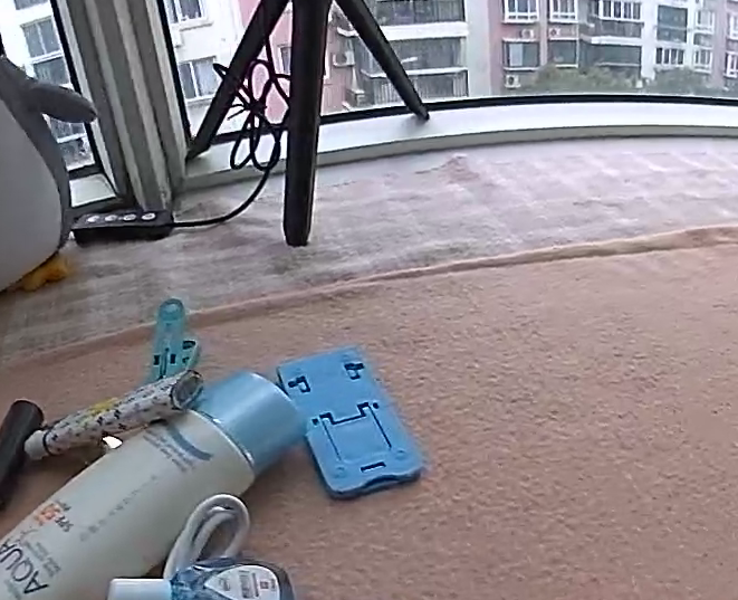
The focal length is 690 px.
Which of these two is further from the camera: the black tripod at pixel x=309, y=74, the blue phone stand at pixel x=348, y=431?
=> the black tripod
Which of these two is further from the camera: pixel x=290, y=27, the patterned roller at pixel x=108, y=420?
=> pixel x=290, y=27
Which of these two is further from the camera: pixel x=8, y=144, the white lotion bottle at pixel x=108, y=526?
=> pixel x=8, y=144
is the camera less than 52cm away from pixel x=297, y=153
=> yes
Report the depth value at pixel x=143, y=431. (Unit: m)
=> 0.234m
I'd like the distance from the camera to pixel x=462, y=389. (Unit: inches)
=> 11.4in
